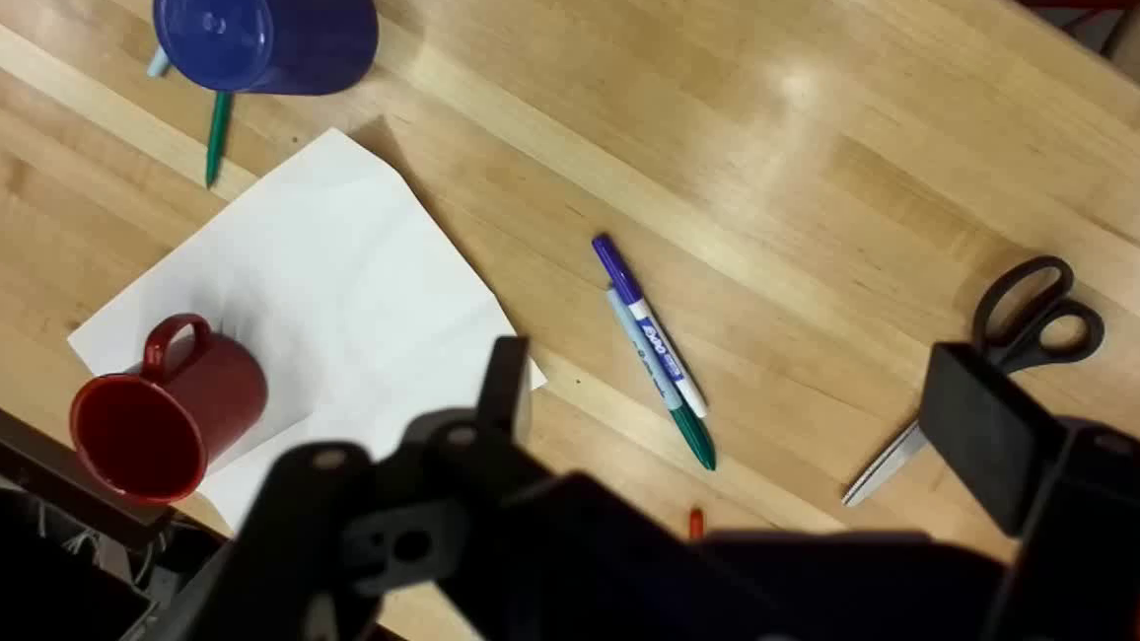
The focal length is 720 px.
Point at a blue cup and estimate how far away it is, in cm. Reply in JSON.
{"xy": [311, 24], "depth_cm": 36.1}
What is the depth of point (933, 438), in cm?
15.8
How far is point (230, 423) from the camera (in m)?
0.467
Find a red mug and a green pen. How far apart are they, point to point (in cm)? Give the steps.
Red mug: pixel (221, 385), depth ≈ 47.1 cm
Green pen: pixel (216, 140), depth ≈ 45.2 cm
Offset in the image plane ≈ 15.6 cm
Depth offset = 47.1 − 45.2 = 1.9 cm
Distance = √(offset in the image plane² + depth offset²) = √(15.6² + 1.9²) = 15.7 cm
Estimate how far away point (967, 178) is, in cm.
40.6
